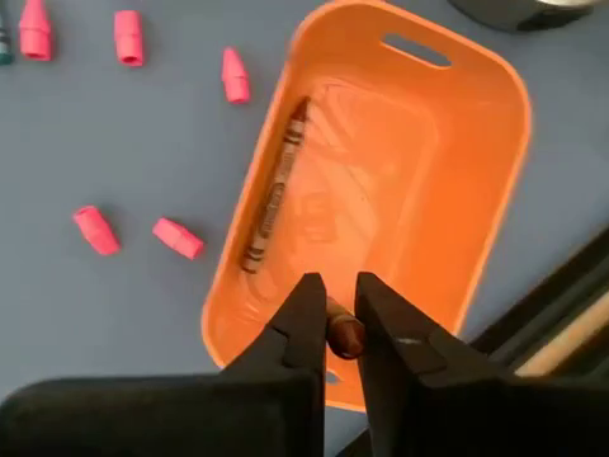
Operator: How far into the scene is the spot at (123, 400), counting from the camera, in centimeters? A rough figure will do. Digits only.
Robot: 3
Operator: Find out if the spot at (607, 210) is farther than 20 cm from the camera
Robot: Yes.
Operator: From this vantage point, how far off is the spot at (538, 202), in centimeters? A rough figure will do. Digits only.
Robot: 24
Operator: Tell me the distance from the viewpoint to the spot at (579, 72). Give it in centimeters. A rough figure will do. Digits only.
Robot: 23
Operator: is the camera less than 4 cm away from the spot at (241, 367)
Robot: No.
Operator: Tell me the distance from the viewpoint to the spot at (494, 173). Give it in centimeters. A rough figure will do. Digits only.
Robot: 18
